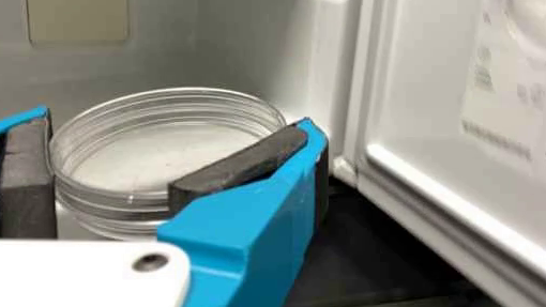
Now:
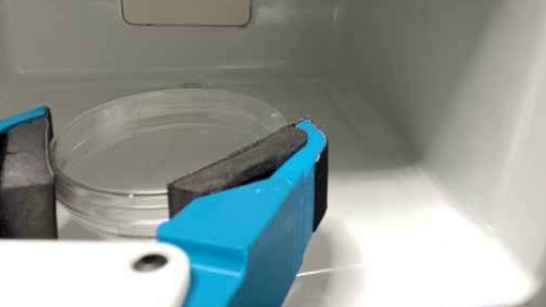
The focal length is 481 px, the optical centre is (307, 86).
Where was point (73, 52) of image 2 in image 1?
out of view
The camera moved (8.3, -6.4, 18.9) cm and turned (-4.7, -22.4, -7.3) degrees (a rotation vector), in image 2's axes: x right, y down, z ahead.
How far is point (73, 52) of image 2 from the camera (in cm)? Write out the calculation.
Same point in image 1: out of view, so can't triangulate
Depth by eye ≈ 40.4 cm
